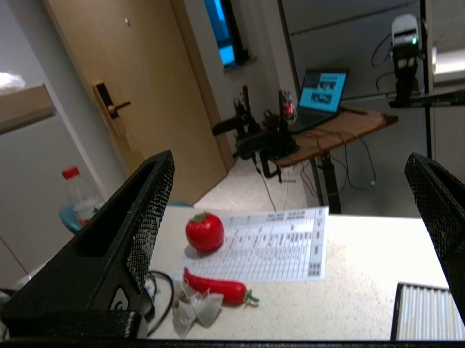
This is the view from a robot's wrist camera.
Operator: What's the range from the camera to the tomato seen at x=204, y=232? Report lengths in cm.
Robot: 60.8 centimeters
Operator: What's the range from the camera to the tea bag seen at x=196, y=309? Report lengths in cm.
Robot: 47.1 centimeters
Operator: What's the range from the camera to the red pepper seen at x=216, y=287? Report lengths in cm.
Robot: 49.4 centimeters
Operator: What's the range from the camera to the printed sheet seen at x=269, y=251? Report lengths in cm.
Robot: 58.5 centimeters
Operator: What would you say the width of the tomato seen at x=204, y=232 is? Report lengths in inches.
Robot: 2.8 inches
